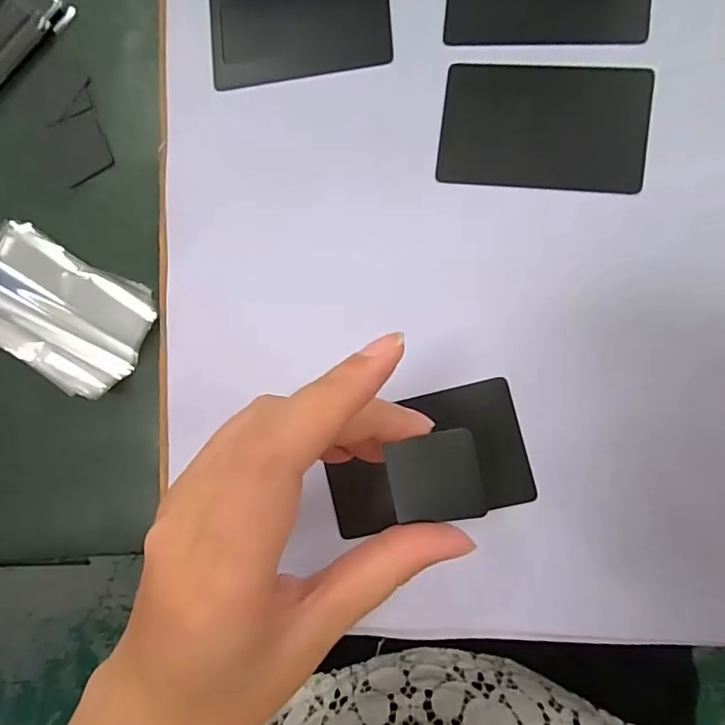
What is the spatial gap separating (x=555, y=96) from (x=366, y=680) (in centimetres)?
33.9

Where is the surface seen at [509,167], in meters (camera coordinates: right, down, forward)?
(0.063, -0.085, 0.234)

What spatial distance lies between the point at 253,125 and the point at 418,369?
5.45 inches

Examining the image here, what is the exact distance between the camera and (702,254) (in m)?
0.223

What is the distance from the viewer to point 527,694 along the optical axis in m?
0.318

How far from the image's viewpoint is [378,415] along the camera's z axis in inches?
6.37

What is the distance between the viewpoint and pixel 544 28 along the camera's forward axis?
0.238 meters

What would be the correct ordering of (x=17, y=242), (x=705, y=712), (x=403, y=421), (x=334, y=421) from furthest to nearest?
(x=705, y=712) → (x=17, y=242) → (x=403, y=421) → (x=334, y=421)

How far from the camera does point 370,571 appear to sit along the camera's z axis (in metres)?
0.161

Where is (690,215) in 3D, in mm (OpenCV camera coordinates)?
(133, -60, 224)

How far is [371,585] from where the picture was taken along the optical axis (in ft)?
0.524

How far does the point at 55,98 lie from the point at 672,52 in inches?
11.73

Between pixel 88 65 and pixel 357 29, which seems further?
pixel 88 65

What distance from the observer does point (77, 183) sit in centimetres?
26.5

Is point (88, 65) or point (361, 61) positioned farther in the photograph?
point (88, 65)

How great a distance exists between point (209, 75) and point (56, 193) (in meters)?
0.103

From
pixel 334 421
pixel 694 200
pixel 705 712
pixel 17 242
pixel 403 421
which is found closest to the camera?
pixel 334 421

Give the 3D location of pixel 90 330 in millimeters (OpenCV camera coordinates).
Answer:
(-145, -17, 263)

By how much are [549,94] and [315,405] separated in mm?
192

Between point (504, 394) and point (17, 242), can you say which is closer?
point (504, 394)

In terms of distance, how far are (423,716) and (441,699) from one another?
1.5 centimetres

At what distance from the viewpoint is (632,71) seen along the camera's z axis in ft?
0.763

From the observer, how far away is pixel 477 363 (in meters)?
0.243
